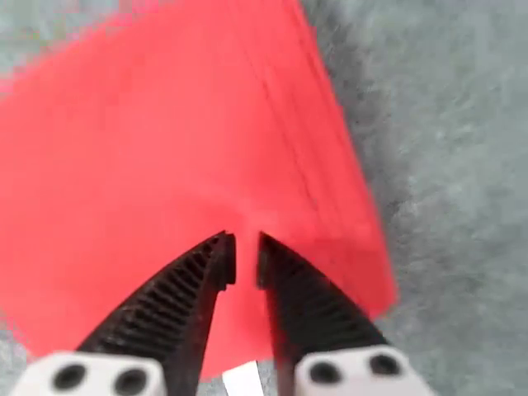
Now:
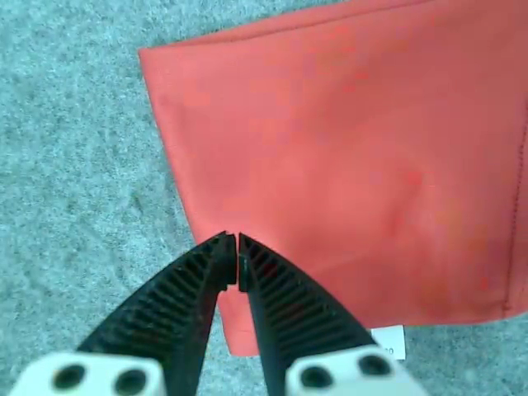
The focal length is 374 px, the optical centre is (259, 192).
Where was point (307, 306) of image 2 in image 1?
on the gripper
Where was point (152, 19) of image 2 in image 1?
out of view
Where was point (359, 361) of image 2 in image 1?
on the gripper
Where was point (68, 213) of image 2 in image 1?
out of view
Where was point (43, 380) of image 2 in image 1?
on the gripper
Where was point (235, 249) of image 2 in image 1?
on the gripper
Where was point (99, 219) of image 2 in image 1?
out of view
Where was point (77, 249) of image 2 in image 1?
out of view
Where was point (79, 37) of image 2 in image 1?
out of view
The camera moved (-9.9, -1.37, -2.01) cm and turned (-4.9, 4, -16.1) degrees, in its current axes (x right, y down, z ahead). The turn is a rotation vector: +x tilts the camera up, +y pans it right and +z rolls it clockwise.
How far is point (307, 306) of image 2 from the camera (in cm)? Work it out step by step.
Same point in image 1: it moves with the camera, so can't triangulate
Depth ≈ 9.7 cm
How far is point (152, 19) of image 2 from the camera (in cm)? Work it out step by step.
Same point in image 1: out of view, so can't triangulate
Depth ≈ 16.6 cm
